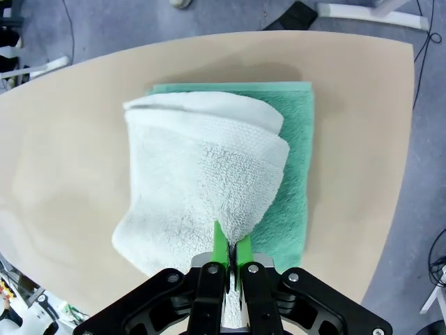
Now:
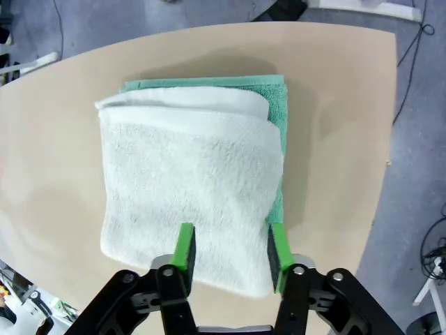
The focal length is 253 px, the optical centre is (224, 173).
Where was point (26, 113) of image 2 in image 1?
[42, 115]
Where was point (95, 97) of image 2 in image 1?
[118, 100]
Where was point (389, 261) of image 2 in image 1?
[397, 269]
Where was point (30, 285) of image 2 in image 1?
[35, 288]
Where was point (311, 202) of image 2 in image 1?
[333, 206]
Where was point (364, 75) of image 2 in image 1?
[385, 83]
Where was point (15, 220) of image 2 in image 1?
[26, 223]
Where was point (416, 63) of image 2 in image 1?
[425, 71]
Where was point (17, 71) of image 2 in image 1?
[27, 74]
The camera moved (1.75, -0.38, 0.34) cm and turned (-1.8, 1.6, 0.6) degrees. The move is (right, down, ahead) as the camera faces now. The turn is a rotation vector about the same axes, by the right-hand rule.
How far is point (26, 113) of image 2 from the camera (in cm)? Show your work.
Match in image 1: (42, 115)
Lens distortion: too large to triangulate
Estimated depth ≈ 30.9 cm
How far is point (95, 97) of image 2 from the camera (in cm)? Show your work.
Match in image 1: (118, 100)
Lens distortion: too large to triangulate
Estimated depth ≈ 26.1 cm
